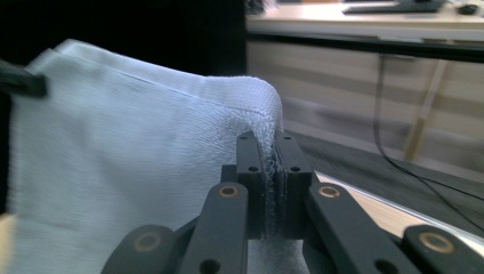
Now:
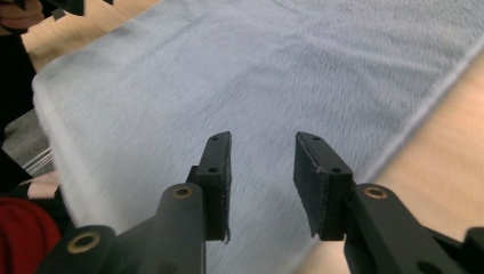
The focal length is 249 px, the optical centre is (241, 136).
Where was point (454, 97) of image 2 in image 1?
out of view
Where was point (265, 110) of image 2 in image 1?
out of view
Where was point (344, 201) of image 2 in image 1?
on the gripper
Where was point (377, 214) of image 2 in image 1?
on the gripper
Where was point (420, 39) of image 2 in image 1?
out of view
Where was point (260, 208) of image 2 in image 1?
out of view
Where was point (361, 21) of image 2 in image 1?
out of view
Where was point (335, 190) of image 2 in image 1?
on the gripper
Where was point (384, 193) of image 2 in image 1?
on the gripper
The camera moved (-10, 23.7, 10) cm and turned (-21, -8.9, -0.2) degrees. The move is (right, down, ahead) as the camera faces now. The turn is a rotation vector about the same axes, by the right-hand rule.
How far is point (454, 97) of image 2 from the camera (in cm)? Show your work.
Same point in image 1: out of view, so can't triangulate
Depth by eye ≈ 17.6 cm
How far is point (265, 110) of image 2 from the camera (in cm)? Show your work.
Same point in image 1: out of view, so can't triangulate
Depth by eye ≈ 20.7 cm
